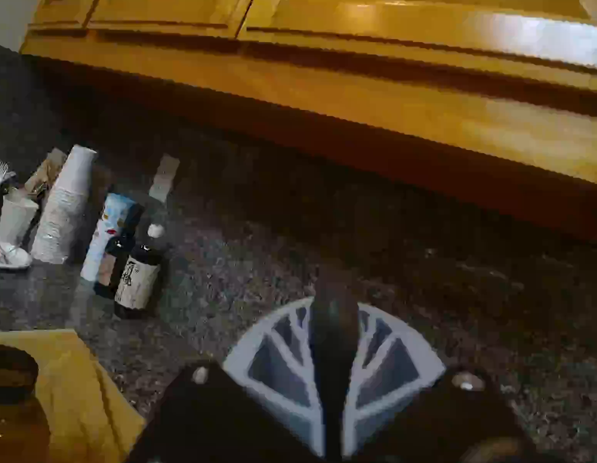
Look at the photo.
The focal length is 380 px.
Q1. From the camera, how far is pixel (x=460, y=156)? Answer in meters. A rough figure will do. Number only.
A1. 0.31

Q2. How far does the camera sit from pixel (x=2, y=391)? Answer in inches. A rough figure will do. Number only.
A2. 10

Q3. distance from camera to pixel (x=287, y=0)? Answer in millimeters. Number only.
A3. 376

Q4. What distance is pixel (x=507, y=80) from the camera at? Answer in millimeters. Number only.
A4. 262

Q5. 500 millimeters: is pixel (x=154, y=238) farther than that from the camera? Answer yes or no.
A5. Yes.

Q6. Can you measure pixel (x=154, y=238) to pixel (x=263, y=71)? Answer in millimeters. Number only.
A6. 512

